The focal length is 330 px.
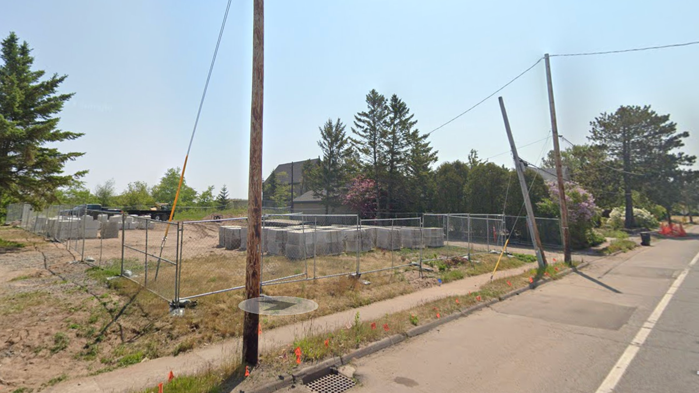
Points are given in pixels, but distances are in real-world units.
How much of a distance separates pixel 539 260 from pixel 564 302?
475 cm

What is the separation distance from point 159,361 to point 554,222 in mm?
23630

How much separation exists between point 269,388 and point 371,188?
29.7 meters

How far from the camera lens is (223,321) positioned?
6.24 meters

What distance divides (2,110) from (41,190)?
4.35m

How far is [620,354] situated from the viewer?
16.7 feet

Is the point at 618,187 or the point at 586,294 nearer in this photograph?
the point at 586,294

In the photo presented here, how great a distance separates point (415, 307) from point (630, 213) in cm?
4289

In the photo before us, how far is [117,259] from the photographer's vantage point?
11.4 meters

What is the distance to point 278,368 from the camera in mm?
4383

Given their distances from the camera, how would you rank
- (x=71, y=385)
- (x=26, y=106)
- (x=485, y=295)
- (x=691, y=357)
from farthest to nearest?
(x=26, y=106) → (x=485, y=295) → (x=691, y=357) → (x=71, y=385)

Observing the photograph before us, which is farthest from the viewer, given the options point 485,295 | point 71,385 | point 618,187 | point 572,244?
point 618,187

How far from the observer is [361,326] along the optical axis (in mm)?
5844

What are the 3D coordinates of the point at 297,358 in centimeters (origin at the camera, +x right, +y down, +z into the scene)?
(-72, 227, 456)

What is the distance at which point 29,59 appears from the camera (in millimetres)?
19875

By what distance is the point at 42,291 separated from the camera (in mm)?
7781

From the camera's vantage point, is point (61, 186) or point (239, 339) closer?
point (239, 339)

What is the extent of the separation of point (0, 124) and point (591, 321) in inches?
898

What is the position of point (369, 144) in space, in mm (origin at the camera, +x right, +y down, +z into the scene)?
(2028, -5387, 33906)

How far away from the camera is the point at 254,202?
15.1ft

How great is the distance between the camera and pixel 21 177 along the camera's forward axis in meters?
16.8

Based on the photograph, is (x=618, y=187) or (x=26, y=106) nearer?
(x=26, y=106)

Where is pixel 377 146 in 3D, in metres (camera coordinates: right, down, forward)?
(2.85, -5.16, 33.62)
